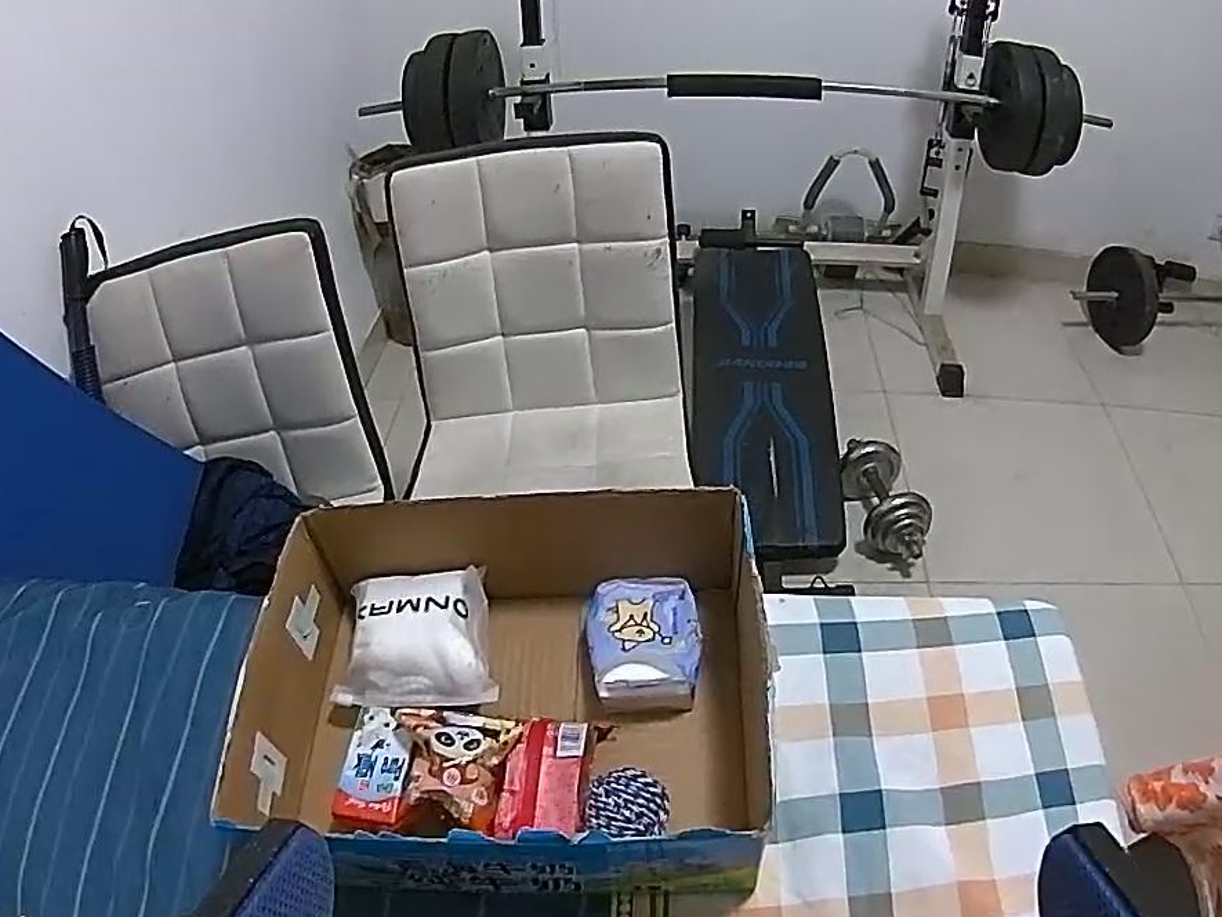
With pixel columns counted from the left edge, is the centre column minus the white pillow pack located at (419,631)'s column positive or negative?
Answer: positive
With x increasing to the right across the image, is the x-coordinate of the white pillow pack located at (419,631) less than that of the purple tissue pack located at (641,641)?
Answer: yes
